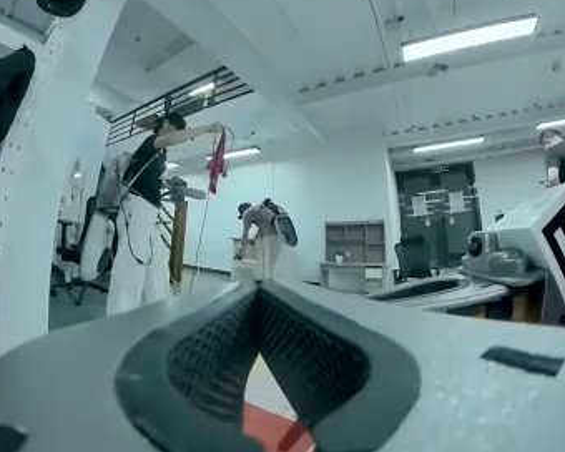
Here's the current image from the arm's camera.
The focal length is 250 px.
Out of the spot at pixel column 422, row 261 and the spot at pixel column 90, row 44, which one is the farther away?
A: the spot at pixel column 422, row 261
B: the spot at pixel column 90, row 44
A
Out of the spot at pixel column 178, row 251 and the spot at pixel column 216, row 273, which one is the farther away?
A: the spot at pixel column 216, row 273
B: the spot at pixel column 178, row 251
A
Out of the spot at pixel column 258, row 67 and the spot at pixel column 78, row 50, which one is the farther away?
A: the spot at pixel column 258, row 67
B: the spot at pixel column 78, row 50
A
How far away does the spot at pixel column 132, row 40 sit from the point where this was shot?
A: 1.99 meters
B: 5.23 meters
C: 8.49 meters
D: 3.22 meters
D
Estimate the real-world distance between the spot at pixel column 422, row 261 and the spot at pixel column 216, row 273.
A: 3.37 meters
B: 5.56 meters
A
